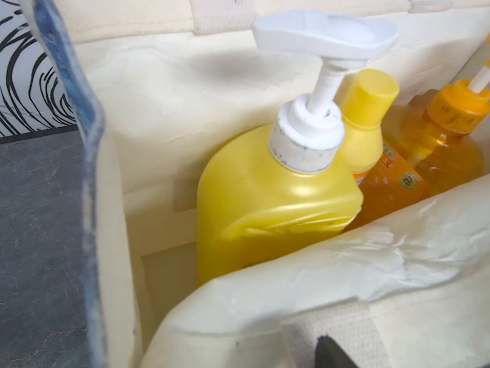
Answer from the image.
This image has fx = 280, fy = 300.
Prompt: gripper left or right of the amber pump bottle at (437,137)?
A) left
B) right
Response: A

Prompt: If the gripper were moved 30 cm forward, would its fingertips stop short of the amber pump bottle at (437,137)?
A) No
B) Yes
Response: A

Prompt: Would a 7 cm advance along the gripper axis move the fingertips beyond the level of the orange yellow-capped bottle at (368,105)?
A) No
B) Yes
Response: A

Prompt: Which way must the yellow pump bottle at (271,199) move to reach the amber pump bottle at (437,137), left or right?
A) left
B) right
Response: B

Prompt: The amber pump bottle at (437,137) doesn't move, so does the yellow pump bottle at (271,199) have to travel farther from the camera or closer to the camera to get to it?
A) farther
B) closer
Response: A

Prompt: Where the orange yellow-capped bottle at (368,105) is the reference, is the yellow pump bottle at (271,199) right or left of it in the photo?
A) left
B) right
Response: A

Prompt: Given the orange yellow-capped bottle at (368,105), is the yellow pump bottle at (271,199) down or up from it in the picture?
A) down
B) up
Response: A

